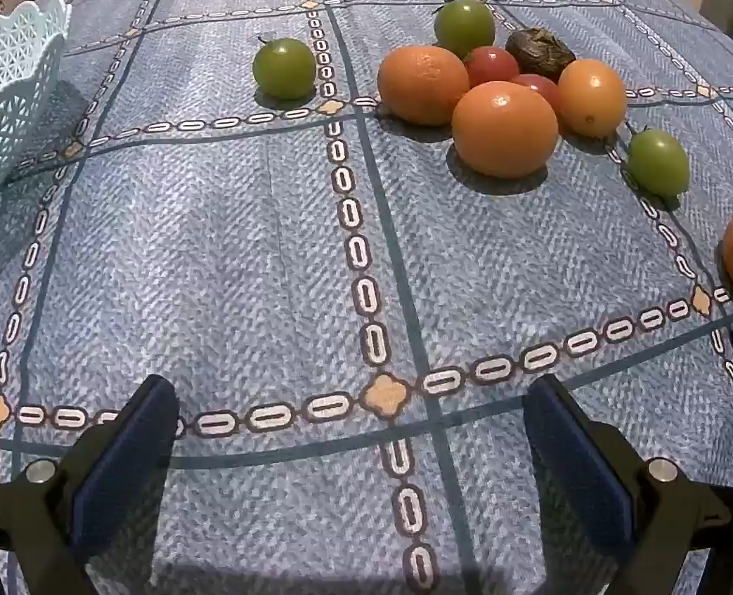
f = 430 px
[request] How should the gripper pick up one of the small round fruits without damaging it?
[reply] Grip gently, without squeezing hard
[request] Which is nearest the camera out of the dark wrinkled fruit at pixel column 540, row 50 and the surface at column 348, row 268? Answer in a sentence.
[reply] The nearer to the camera, of the dark wrinkled fruit at pixel column 540, row 50 and the surface at column 348, row 268, is the surface at column 348, row 268.
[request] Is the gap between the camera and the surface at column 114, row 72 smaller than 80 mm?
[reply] No.
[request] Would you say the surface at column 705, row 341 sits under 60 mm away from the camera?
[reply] No.
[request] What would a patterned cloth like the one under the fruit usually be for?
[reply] Covering a table
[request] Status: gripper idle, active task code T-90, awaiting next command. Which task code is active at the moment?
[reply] The active task code is T-90.
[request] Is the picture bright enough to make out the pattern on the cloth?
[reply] Yes, it's clearly lit
